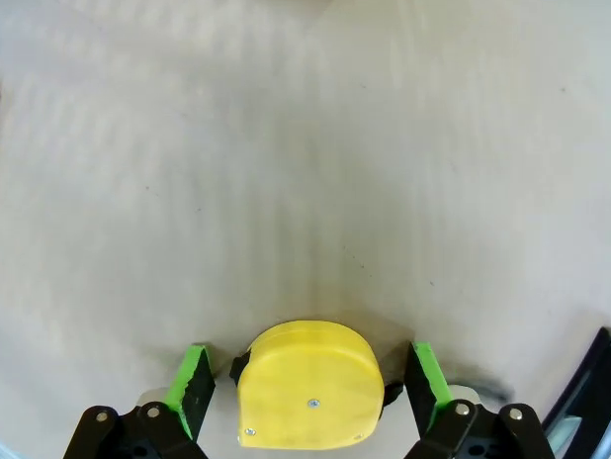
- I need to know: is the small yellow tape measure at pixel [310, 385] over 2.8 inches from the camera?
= yes
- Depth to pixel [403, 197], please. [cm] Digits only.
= 12.7
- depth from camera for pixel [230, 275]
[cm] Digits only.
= 13.4
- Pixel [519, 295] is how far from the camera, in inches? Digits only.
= 5.5
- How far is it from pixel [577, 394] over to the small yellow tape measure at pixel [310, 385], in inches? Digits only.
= 6.4
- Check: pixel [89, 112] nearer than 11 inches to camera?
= yes
